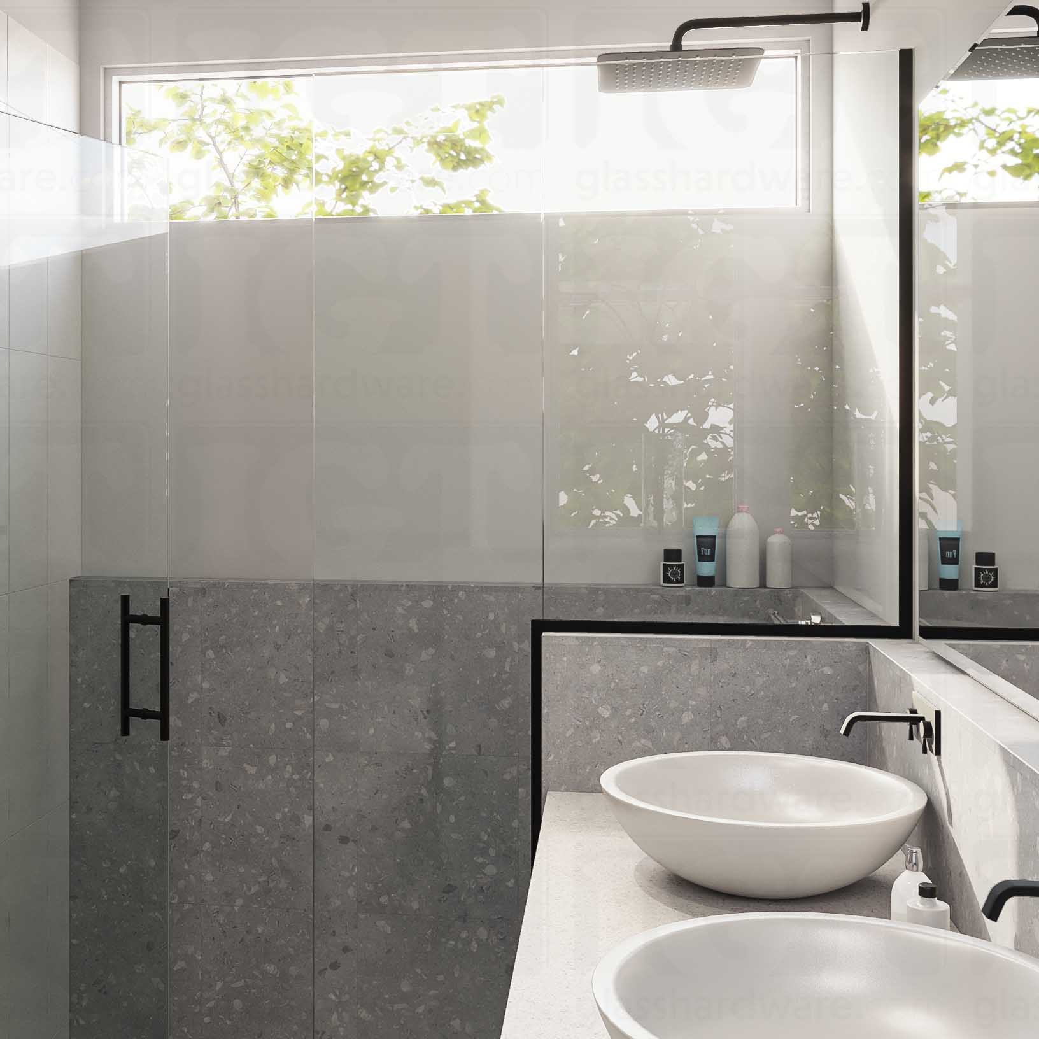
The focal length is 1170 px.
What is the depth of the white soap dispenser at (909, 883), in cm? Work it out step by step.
Edges: (919, 847), (896, 921)
True span ≈ 8.8 cm
Apparent span = sqrt((919 - 896)^2 + (921 - 847)^2) = 77 px
Distance = focal length * true span / apparent span = 1170 * 8.8 / 77 = 133.7 cm
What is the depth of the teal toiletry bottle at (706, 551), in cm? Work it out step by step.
Edges: (706, 516), (706, 586)
True span ≈ 12.8 cm
Apparent span = 586 - 516 = 70 px
Distance = focal length * true span / apparent span = 1170 * 12.8 / 70 = 213.9 cm
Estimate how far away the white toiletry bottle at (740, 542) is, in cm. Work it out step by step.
Edges: (743, 505), (743, 588)
True span ≈ 15.1 cm
Apparent span = 588 - 505 = 83 px
Distance = focal length * true span / apparent span = 1170 * 15.1 / 83 = 212.9 cm
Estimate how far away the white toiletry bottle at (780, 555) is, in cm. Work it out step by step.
Edges: (778, 528), (778, 589)
True span ≈ 11.1 cm
Apparent span = 589 - 528 = 61 px
Distance = focal length * true span / apparent span = 1170 * 11.1 / 61 = 212.9 cm
